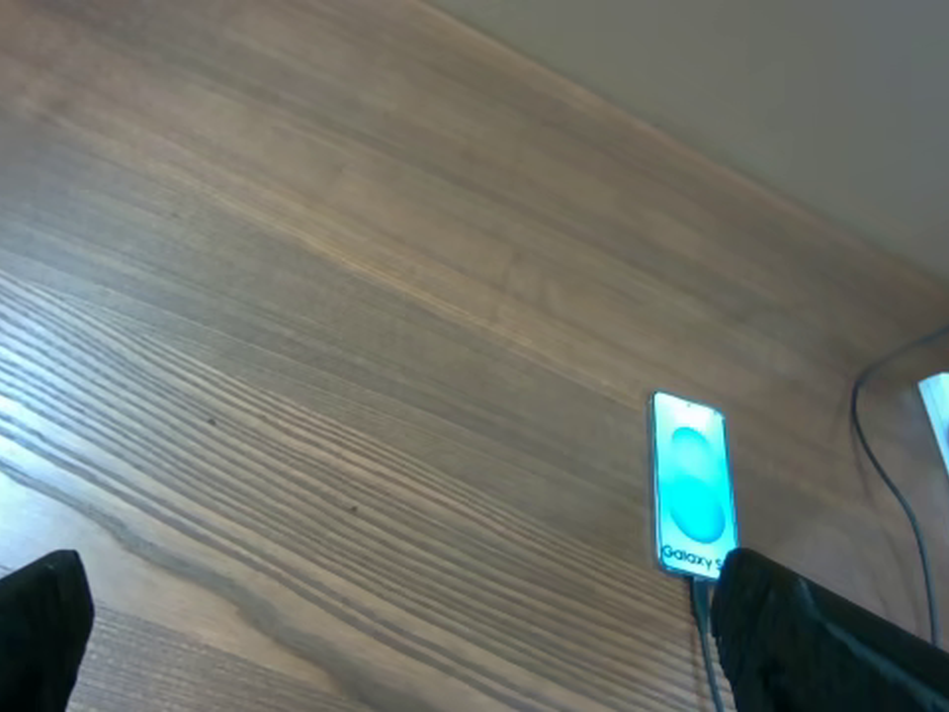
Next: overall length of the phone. Probably 5.4 inches.
